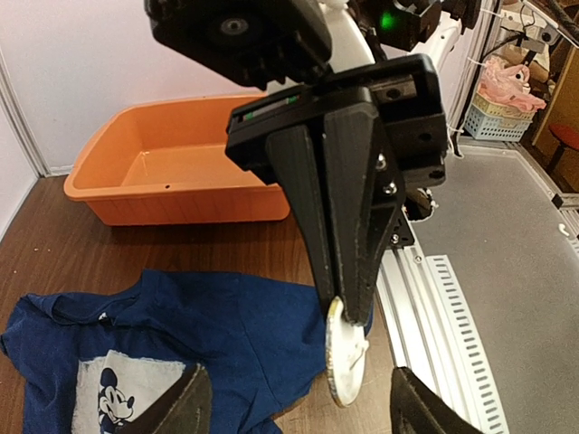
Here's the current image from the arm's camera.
Quick check: fingertips to the T-shirt @ (225, 316), along the approach axis, how far (centimeters)? 19.2 centimetres
Is the T-shirt @ (225, 316) on the left or right of the gripper as seen in the photo? Left
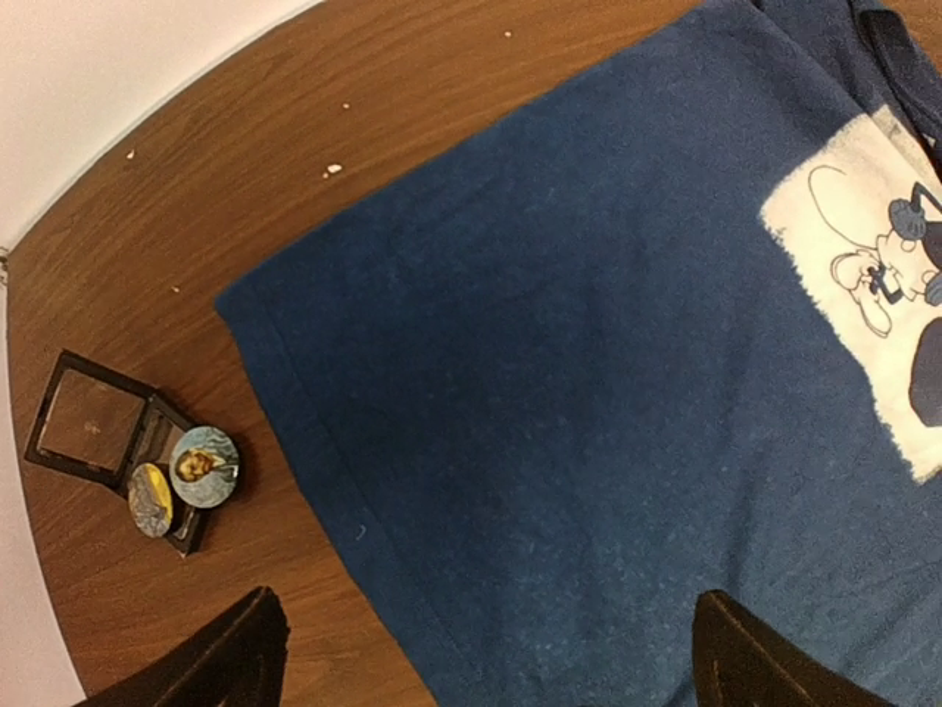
Quick check: fingertips to the shirt @ (589, 368), along the approach axis, how far (centimeters)? 13.8 centimetres
Is the open black box @ (89, 420) on the left or right of the gripper as seen in the photo? Left
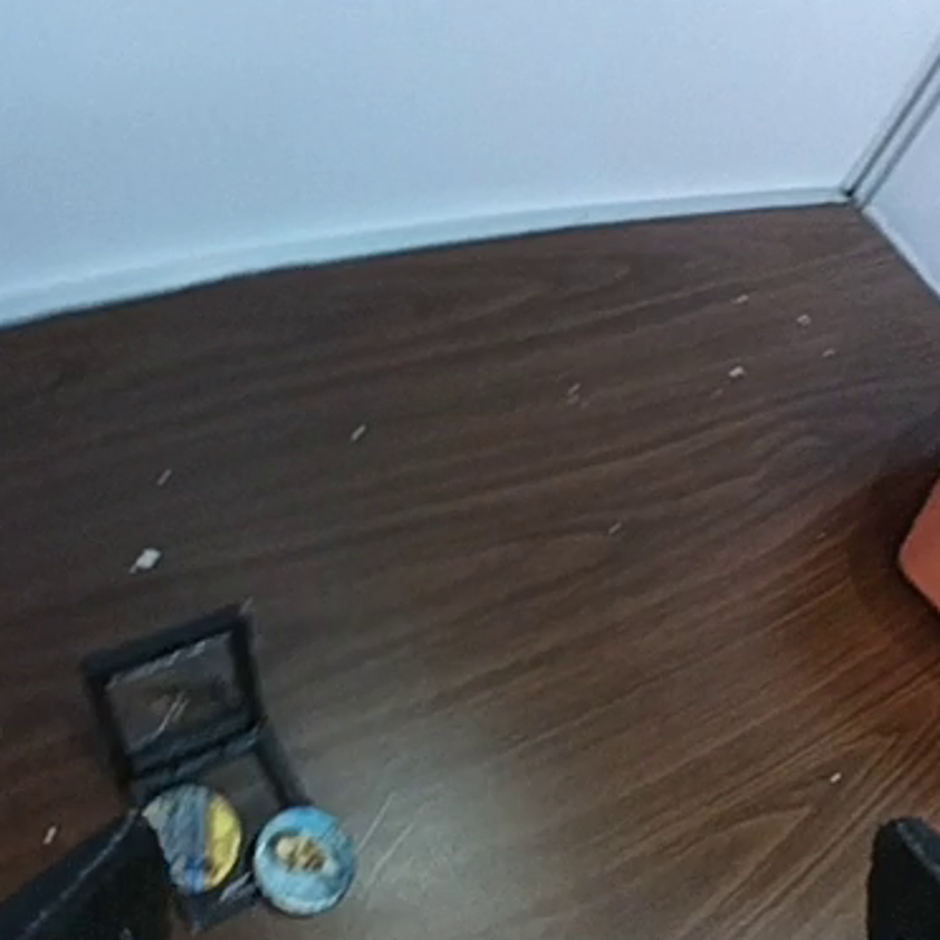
Quick check: fingertips to the black hinged box @ (175, 691), along the approach axis, how far (centimeters)? 18.0 centimetres
Is the black hinged box @ (175, 691) on the left or right of the gripper as seen in the photo? Left
